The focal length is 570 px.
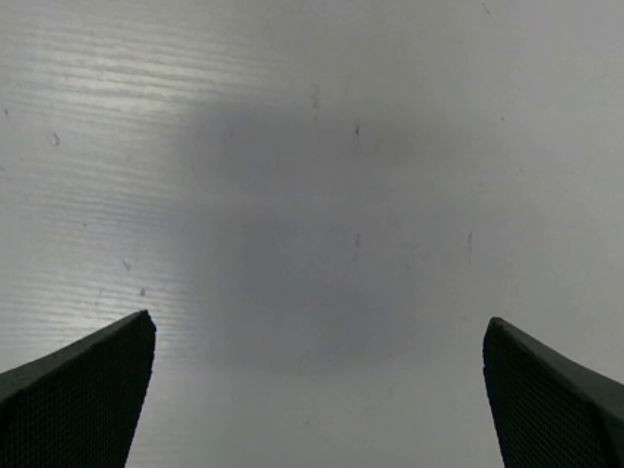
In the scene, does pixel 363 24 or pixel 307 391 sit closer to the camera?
pixel 363 24

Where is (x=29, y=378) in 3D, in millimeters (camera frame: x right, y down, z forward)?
(-49, 25, 100)

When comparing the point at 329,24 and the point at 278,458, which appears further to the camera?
the point at 278,458

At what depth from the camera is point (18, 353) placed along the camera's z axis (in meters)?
0.281

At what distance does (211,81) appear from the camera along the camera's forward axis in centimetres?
27.2

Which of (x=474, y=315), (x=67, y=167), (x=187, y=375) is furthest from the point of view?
(x=474, y=315)

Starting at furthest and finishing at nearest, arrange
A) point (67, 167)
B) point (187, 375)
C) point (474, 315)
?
1. point (474, 315)
2. point (187, 375)
3. point (67, 167)

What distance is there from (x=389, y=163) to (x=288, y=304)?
9.0 cm

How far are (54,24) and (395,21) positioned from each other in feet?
0.511

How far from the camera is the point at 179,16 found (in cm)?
26.5

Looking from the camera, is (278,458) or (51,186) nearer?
(51,186)

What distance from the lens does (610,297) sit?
1.095 ft

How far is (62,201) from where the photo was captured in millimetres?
271

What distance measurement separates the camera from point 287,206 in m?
0.289

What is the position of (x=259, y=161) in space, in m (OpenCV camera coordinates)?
(-0.025, -0.035, 0.283)

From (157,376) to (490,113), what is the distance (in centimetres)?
22.1

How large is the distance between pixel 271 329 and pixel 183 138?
0.349ft

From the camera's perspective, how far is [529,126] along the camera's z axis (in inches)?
11.95

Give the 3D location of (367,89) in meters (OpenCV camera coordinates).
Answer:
(0.028, -0.071, 0.285)

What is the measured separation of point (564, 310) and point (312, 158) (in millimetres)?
176

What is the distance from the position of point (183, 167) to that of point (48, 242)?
7.2 centimetres

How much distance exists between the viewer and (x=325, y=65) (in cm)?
27.9

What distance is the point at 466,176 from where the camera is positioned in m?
0.303
